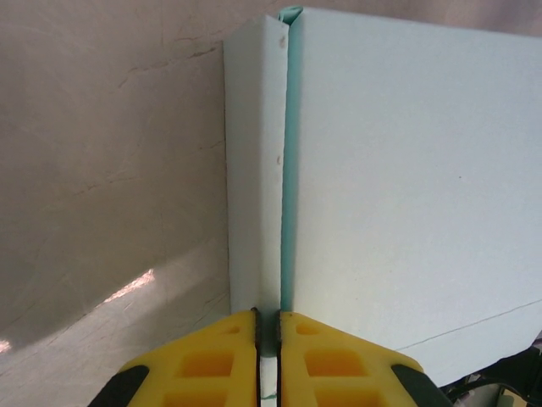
1. Seen from the camera, which is farther off, the paper box at (406, 186) or pixel (476, 261)?
pixel (476, 261)
2. Which is closer: pixel (290, 77), pixel (362, 248)?
pixel (290, 77)
3. Can you estimate how far pixel (362, 248) is from the paper box at (406, 186)? In centimeters, please. Digits only.
2.4
4. is the camera less than 14 centimetres away from pixel (46, 69)
True or false?
True
5. Distance to pixel (500, 392) exceeds distance to pixel (216, 364) by how much? In centimeters, please. Digits only.
34.8
6. I want to know how far pixel (465, 84) is from the camera. In centimeters, please. Digits only.
10.4
